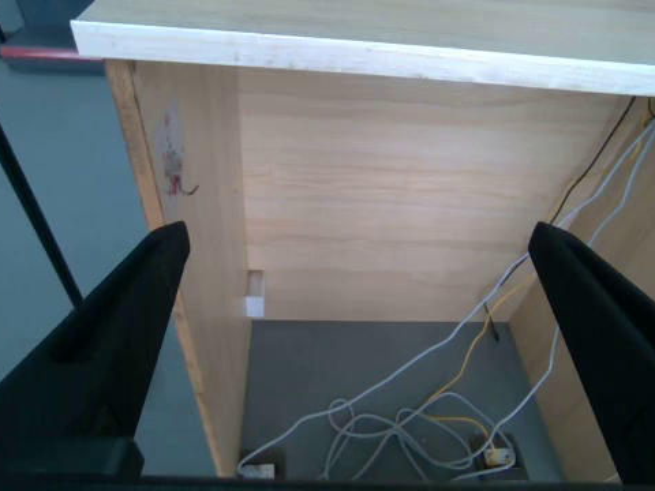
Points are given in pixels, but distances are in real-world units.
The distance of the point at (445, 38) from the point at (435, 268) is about 35 inches.
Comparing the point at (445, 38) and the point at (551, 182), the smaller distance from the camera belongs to the point at (445, 38).
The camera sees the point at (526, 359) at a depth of 46 inches.
